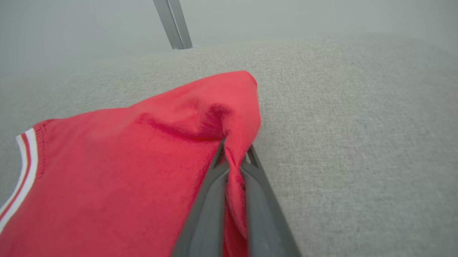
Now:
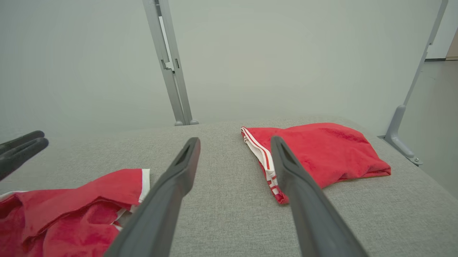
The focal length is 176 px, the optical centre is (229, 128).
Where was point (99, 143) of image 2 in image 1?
[43, 81]
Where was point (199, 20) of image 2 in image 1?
out of view
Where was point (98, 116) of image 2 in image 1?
[72, 46]
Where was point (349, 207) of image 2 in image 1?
[424, 219]
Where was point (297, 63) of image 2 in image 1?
out of view
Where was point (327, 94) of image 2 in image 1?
[377, 10]
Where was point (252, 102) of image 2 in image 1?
[265, 22]
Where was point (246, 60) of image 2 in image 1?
out of view
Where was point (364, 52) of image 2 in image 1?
out of view
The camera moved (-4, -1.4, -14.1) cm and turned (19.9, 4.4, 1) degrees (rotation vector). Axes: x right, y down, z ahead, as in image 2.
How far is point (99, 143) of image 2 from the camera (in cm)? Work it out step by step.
In image 1: (43, 81)
Lens distortion: too large to triangulate
Estimated depth ≈ 42.9 cm
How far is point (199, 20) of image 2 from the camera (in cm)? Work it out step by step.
In image 1: out of view, so can't triangulate
Estimated depth ≈ 60.0 cm
